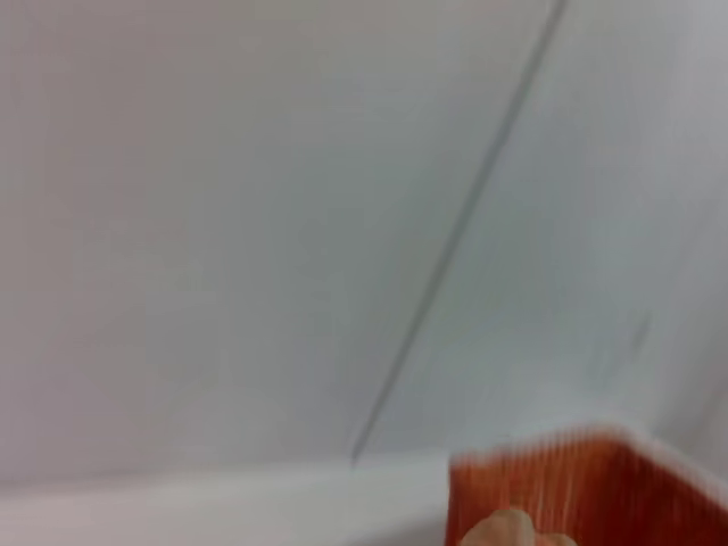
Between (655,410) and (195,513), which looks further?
(655,410)

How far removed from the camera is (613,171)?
591 millimetres

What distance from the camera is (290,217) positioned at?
40.1cm

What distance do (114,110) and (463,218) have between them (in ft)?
0.897

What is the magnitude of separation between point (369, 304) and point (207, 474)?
0.166 m

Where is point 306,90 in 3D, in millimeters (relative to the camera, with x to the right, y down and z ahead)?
(-26, -96, 359)

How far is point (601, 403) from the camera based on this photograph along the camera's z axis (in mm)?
829

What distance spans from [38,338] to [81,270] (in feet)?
0.143

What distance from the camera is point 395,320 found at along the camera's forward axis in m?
0.525

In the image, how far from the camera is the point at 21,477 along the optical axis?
392 millimetres

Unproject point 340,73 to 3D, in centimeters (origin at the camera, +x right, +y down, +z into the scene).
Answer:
(-0.8, -10.7, 36.7)

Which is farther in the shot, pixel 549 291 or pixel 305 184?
pixel 549 291

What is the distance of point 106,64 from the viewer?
0.292 meters

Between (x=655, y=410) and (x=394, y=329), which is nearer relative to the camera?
(x=394, y=329)

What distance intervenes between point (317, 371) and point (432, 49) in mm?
237

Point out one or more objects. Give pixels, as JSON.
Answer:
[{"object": "orange basket", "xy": [592, 490]}, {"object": "pale blob", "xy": [512, 529]}]

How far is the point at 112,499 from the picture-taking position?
44.0 cm

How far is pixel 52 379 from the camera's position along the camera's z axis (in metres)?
0.370
